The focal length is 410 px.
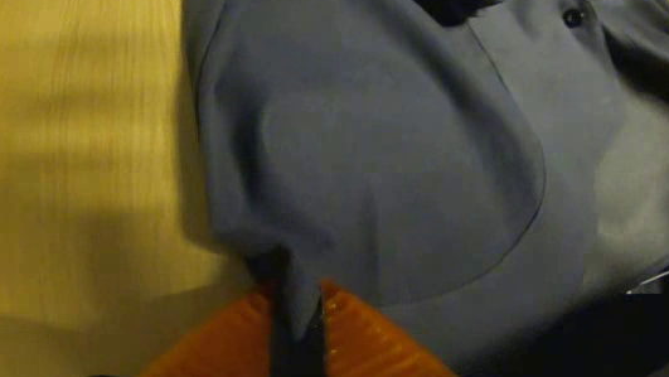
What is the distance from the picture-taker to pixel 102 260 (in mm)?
145

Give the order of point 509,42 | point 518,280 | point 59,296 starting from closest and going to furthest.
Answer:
point 59,296 < point 518,280 < point 509,42

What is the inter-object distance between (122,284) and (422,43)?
189mm

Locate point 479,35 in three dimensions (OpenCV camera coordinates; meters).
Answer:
(0.087, -0.096, 0.208)

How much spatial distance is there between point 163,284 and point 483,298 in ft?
0.434

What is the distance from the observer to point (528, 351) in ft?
0.518

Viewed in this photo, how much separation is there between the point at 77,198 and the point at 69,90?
64mm

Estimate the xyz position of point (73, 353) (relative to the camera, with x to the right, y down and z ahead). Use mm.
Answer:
(-103, 85, 130)

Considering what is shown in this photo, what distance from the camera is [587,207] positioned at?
0.186 meters

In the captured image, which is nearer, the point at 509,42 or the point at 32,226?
the point at 32,226

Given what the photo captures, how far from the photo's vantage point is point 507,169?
180 mm

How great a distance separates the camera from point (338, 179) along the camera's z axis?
0.545 ft

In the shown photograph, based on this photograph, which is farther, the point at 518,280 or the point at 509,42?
the point at 509,42

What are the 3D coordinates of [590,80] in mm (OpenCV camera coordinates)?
(172, -71, 220)

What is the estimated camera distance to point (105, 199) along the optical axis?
153 millimetres

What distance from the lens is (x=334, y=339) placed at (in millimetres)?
113

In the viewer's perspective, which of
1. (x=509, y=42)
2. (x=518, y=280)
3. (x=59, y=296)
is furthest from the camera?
(x=509, y=42)

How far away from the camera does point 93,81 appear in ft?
0.544

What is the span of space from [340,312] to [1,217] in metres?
0.153

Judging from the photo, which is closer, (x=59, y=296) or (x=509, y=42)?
(x=59, y=296)

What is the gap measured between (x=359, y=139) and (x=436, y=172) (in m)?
0.038

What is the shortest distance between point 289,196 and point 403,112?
7.0 centimetres

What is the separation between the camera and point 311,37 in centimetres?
18.4
